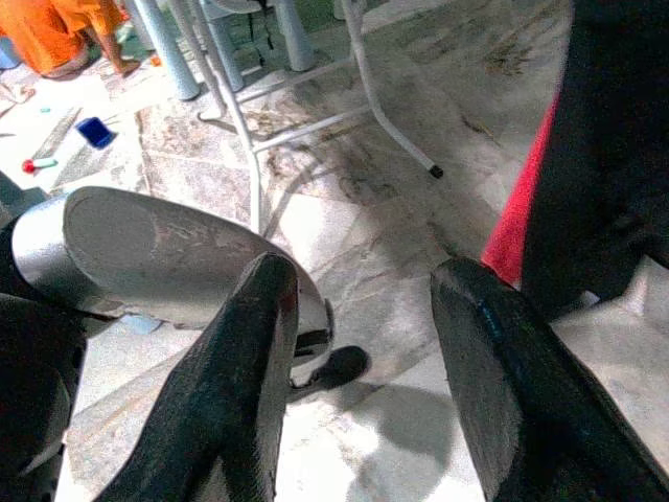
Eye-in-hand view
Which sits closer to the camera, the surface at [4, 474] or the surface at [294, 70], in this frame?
surface at [4, 474]
